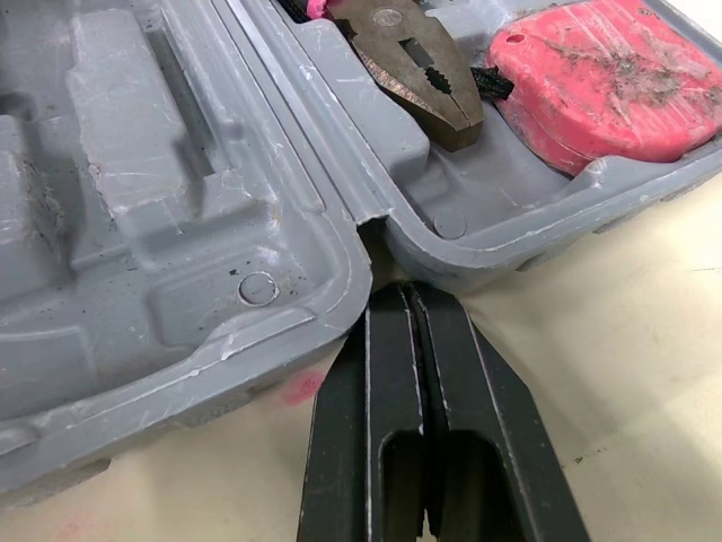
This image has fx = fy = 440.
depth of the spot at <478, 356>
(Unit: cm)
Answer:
7.2 cm.
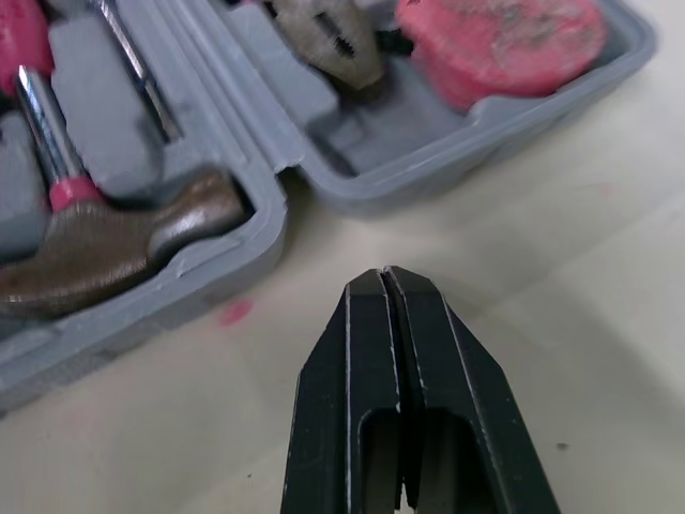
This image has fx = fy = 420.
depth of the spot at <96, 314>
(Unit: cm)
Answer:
8.8 cm.
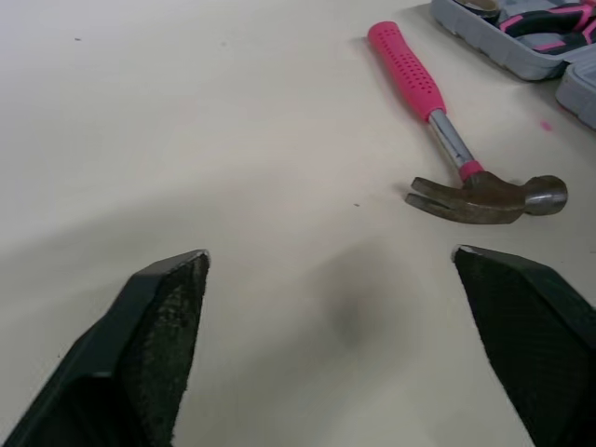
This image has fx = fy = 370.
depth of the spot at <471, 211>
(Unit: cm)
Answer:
17.2 cm.
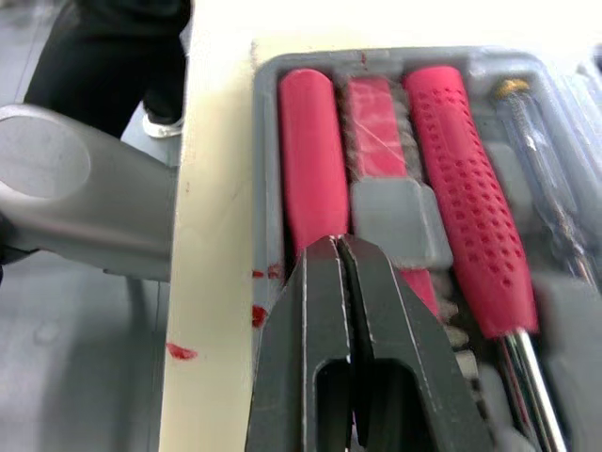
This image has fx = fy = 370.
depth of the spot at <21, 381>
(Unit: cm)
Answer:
76.0 cm.
